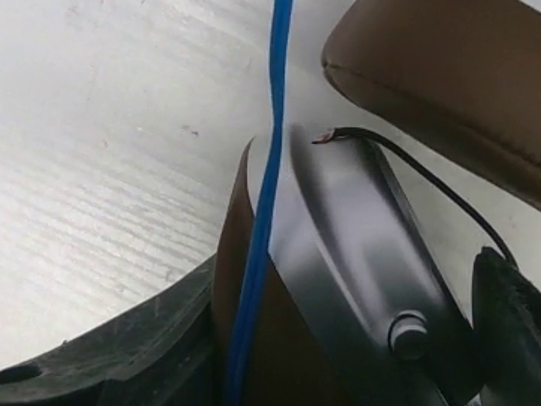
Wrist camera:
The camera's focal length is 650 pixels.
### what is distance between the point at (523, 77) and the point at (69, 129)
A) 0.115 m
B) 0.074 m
A)

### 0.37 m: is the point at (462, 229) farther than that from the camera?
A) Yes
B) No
B)

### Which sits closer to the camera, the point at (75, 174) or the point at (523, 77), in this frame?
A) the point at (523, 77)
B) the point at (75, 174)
A)

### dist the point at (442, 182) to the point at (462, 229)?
0.015 m

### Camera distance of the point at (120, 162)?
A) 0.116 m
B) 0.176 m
B)

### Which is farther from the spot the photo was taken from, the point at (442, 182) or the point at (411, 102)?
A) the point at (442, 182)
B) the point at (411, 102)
A)

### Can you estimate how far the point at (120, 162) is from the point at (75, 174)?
0.012 m

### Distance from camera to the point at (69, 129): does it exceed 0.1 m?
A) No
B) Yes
B)

